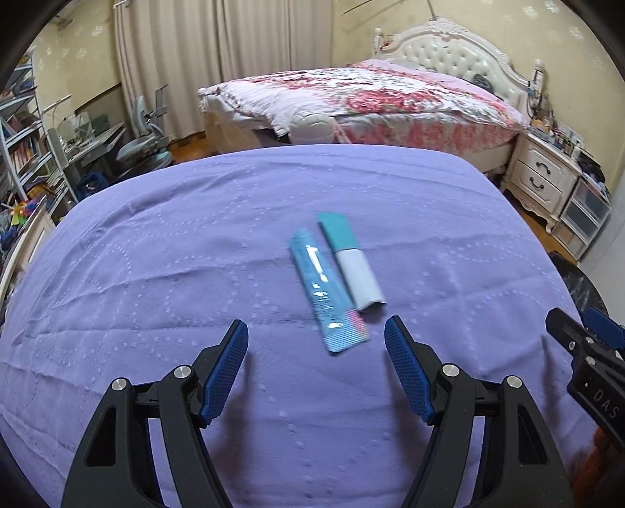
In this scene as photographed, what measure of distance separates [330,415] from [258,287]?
0.302 feet

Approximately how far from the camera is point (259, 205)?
216 mm

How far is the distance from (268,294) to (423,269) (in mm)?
109

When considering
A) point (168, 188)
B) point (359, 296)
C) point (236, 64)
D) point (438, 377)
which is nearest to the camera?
point (438, 377)

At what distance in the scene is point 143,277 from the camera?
163mm

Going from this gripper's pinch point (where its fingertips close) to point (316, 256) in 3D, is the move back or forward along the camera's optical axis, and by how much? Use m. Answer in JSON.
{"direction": "forward", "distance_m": 0.031}

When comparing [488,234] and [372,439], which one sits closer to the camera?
[372,439]

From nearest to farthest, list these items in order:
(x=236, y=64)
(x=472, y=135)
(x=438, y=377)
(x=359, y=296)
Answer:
1. (x=438, y=377)
2. (x=359, y=296)
3. (x=472, y=135)
4. (x=236, y=64)

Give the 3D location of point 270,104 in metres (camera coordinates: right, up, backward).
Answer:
(-0.117, 0.407, -0.514)

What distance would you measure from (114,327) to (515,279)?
322 mm

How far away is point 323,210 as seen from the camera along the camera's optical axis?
207 millimetres

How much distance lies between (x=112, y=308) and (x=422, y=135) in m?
0.830

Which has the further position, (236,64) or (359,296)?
(236,64)

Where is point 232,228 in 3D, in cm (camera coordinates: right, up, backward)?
(-7.2, 3.0, -19.7)

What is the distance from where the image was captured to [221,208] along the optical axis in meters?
0.217

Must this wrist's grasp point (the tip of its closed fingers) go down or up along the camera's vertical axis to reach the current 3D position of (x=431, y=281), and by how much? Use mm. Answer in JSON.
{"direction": "up", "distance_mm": 22}

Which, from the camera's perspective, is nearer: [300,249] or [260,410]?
[260,410]

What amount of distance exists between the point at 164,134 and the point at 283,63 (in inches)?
62.77

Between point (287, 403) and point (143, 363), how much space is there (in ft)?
0.327

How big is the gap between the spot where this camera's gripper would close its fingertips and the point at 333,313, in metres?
0.012

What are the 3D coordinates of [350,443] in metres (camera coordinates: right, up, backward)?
(0.017, -0.088, -0.092)

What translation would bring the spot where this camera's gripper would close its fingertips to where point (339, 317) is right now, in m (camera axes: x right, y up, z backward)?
(0.014, 0.004, -0.003)

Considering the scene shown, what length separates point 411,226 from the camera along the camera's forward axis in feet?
0.619

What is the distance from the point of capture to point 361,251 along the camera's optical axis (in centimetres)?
17.4

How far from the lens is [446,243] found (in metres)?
0.174

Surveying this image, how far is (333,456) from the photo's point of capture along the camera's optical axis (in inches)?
3.45

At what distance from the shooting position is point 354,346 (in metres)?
0.126
